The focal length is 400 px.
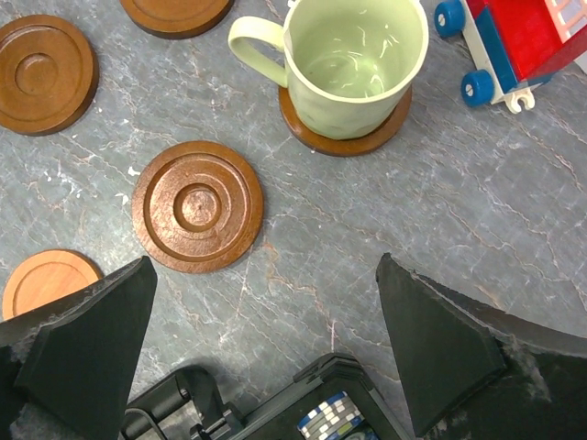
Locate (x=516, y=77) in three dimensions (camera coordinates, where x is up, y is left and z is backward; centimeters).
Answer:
(10.2, -16.0, -29.3)

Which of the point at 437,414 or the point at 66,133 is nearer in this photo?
the point at 437,414

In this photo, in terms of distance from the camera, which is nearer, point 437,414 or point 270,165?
point 437,414

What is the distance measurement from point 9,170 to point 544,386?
40.5 cm

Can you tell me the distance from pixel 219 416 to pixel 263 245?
13.1cm

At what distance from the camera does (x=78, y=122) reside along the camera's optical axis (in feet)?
1.115

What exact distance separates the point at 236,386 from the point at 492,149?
28.4 centimetres

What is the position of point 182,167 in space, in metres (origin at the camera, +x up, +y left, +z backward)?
(0.044, 0.092, -0.325)

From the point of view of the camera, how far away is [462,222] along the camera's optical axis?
1.078 ft

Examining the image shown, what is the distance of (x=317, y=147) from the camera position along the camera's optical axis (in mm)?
326

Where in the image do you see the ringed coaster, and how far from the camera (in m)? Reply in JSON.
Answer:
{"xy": [197, 206], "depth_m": 0.325}

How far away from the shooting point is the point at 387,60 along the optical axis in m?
0.297

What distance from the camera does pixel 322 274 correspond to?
324 mm

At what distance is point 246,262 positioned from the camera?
325 mm

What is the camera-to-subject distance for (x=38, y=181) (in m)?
0.334

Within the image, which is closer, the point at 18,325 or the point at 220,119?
the point at 18,325

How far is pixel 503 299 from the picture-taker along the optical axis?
32.2 centimetres

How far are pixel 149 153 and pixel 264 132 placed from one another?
0.101 meters
